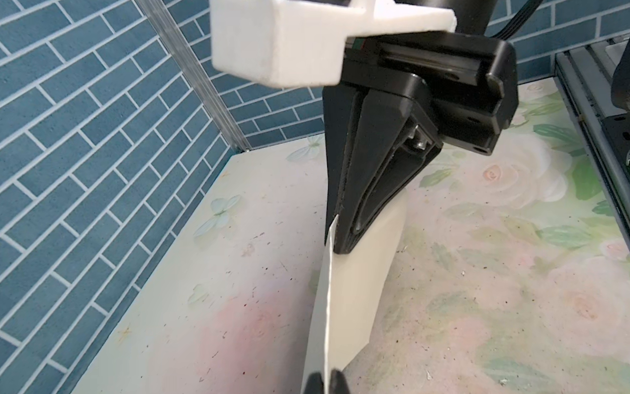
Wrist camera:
Between point (x=536, y=337) and point (x=17, y=238), the one more in the foreground is point (x=536, y=337).
The distance from the camera to point (x=94, y=346) is fifty-eight centimetres.
Point (x=69, y=55) is at a depth of fifty-nine centimetres.
Point (x=69, y=55) and point (x=536, y=337) are seventy-seven centimetres apart.
The vector from point (x=17, y=238) to point (x=34, y=234) has a length of two centimetres.
Between point (x=18, y=20) and point (x=578, y=346), the lens is nearest to point (x=578, y=346).
Straight-line distance, point (x=18, y=20) to point (x=94, y=346): fifty centimetres.
